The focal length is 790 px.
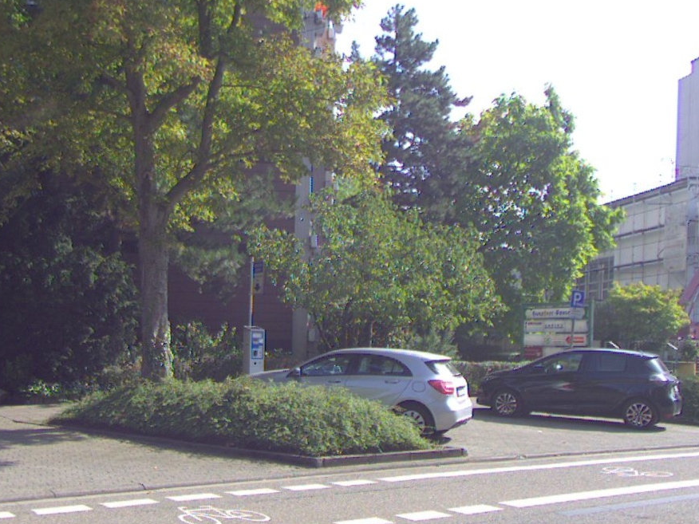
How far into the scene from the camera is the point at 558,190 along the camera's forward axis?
35.2 metres

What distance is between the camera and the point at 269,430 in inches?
402

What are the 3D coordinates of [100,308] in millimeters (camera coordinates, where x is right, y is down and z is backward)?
(-5269, 901, -16059)

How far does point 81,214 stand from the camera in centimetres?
1573

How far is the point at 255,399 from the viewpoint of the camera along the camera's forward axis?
10756 mm

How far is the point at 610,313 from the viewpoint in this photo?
46.4 m

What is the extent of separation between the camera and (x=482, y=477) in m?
9.31

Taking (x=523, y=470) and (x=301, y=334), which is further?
(x=301, y=334)

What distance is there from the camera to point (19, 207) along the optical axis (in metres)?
15.3

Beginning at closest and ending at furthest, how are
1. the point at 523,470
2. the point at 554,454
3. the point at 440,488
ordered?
the point at 440,488 < the point at 523,470 < the point at 554,454

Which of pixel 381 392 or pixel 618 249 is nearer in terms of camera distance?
pixel 381 392

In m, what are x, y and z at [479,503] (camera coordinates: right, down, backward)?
(1.22, 2.24, -7.73)

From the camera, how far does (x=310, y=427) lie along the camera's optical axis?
33.6 ft

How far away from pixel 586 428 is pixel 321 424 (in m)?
7.17

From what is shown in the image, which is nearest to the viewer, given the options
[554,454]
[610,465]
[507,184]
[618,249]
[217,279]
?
[610,465]

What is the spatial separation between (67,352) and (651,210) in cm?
4695

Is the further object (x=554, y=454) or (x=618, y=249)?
(x=618, y=249)

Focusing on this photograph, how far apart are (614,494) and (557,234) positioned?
2532cm

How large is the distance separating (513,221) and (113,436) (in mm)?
25188

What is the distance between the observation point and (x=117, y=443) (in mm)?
10330

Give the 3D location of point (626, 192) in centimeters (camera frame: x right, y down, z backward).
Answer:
(1773, -416, -5675)

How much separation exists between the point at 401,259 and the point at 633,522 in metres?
14.3

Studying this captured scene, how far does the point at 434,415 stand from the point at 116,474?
19.2 feet
